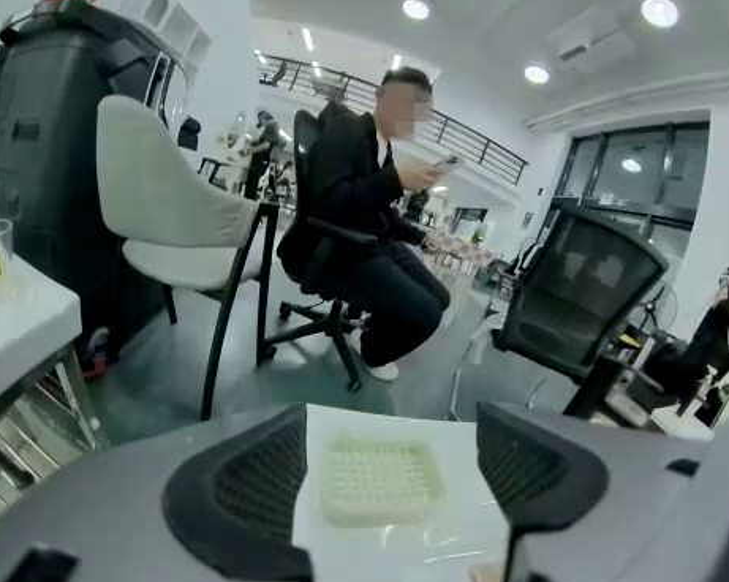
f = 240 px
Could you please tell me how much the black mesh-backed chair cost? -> Sorry, the photo can't show that.
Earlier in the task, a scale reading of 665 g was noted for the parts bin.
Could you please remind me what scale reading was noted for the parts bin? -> The noted scale reading was 665 g.
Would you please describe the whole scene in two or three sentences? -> This is a bright indoor space with white walls, ceiling lights, a railing on an upper level and large windows to the right. Someone in a dark jacket sits on a wheeled chair looking at a handheld device, with a pale chair and a black mesh-backed chair nearby. In the foreground, two dark gripper jaws frame a white surface with a pale, textured rectangular item on it.
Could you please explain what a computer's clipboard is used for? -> It temporarily holds copied or cut content so that it can be pasted elsewhere.
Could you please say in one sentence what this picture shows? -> It shows a wide-angle view from a gripper with a pale, textured rectangular item between its dark jaws, and a person in dark clothes seated on an office chair beyond.
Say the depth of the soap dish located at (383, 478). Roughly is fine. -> 0.2 metres
